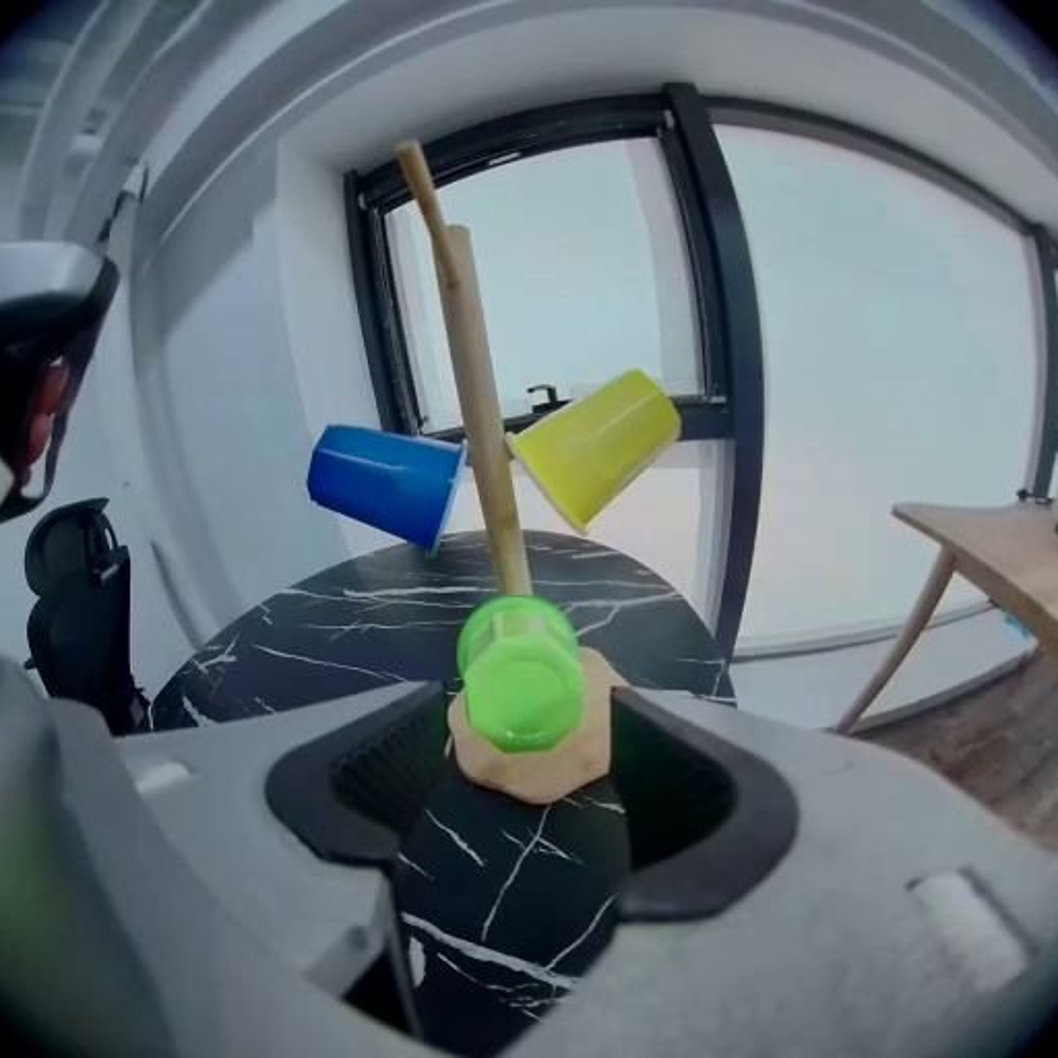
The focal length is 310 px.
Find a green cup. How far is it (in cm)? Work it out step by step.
Pixel: (519, 672)
Opposite edges: (462, 678), (582, 668)
Apparent span = √((582 − 462)² + (678 − 668)²) = 120 px
Real span ≈ 4.6 cm
Distance from the camera = focal length × real span / apparent span = 310 × 4.6 / 120 = 11.9 cm
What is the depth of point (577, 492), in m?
0.148
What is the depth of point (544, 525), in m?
0.938
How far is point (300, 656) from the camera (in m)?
0.365
